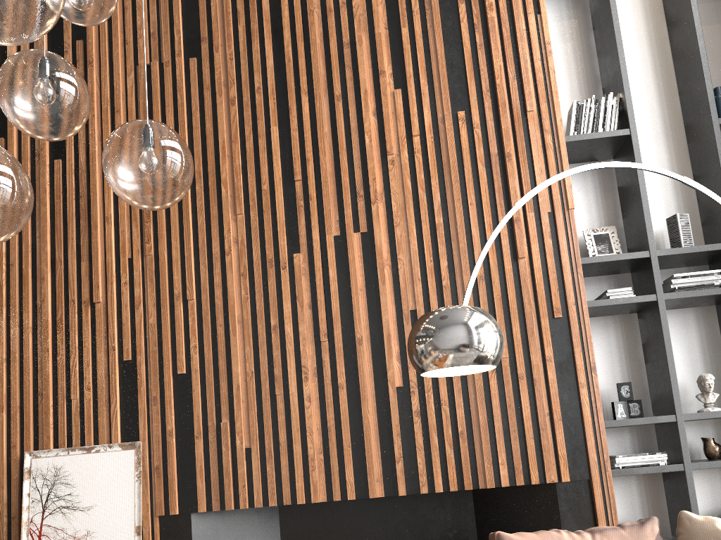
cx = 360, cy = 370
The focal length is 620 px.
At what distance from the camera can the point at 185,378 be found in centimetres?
377

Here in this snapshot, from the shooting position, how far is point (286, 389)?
12.2ft

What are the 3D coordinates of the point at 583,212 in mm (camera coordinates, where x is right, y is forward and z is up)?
(1529, 4229, 1082)

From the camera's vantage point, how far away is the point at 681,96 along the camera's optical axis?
168 inches

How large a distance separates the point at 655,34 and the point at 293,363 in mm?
3487

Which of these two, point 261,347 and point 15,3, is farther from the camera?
point 261,347

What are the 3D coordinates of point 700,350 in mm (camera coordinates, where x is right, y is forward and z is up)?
(2235, 4047, 129)

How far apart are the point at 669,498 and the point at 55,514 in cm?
376

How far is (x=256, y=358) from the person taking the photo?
12.3 feet

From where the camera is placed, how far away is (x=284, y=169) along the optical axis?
3.91 metres

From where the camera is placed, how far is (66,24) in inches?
163

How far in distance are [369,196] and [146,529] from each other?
7.97 feet

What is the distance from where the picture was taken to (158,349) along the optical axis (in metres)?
3.81

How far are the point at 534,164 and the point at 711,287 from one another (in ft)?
4.43

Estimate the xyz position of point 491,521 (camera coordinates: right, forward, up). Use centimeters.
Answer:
(82, 387, -95)

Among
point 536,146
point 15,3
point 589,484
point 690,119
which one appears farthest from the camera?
point 690,119

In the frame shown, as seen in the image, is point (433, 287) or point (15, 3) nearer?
point (15, 3)

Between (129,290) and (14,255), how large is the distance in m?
0.80

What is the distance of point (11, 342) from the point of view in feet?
12.6

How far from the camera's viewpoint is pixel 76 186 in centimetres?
400

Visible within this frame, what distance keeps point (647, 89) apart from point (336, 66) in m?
2.19

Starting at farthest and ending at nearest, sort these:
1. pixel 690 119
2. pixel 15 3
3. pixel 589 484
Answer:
pixel 690 119
pixel 589 484
pixel 15 3
